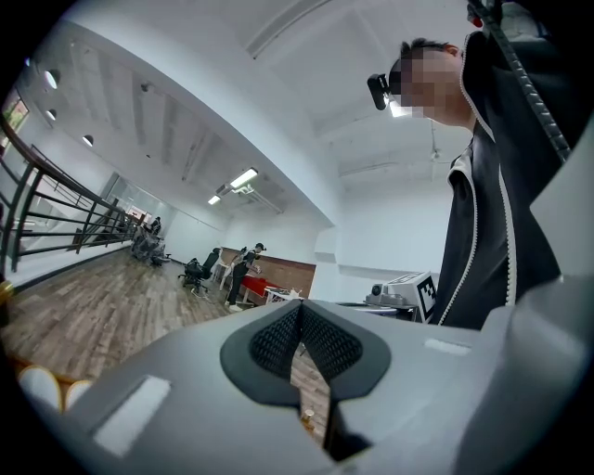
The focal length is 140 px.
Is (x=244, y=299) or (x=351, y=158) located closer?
(x=351, y=158)

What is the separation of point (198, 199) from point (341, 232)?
572.0 cm

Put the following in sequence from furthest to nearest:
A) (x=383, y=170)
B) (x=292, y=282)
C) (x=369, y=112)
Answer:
(x=292, y=282), (x=383, y=170), (x=369, y=112)

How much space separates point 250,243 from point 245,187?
1.883 metres

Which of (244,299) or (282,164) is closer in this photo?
(282,164)

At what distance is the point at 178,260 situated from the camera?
438.2 cm

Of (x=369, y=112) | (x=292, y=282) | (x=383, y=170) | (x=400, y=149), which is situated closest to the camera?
(x=369, y=112)

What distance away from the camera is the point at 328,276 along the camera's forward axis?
234.2cm

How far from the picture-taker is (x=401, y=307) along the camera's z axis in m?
0.156

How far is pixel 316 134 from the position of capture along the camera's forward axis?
200.3 cm

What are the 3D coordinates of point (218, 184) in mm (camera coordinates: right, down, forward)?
(-2913, -1786, 4533)

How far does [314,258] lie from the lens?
2.800 m

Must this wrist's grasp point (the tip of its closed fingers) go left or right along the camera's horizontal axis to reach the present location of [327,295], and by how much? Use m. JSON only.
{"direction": "right", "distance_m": 0.464}

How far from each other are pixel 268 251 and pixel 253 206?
2.079 m

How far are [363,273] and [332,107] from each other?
2.621 m

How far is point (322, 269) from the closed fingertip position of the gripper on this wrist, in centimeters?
245.6

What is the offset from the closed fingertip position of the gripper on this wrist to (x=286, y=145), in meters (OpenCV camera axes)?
(-0.166, -1.165, 1.483)

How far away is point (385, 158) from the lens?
2.030 metres

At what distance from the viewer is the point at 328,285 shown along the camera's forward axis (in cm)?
227.8

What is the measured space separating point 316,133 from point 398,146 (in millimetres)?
1346

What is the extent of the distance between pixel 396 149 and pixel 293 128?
167.8cm

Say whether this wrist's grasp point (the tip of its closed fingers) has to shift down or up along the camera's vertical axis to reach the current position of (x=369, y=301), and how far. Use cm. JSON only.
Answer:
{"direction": "down", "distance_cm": 6.6}

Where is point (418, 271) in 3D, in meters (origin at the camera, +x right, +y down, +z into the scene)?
(1.632, 0.524, 1.545)

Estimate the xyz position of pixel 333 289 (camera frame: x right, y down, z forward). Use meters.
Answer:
(0.577, 0.943, 2.196)

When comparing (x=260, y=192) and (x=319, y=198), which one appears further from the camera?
(x=260, y=192)

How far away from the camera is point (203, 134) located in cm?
256.3

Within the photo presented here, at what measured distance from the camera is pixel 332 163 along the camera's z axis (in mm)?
2406
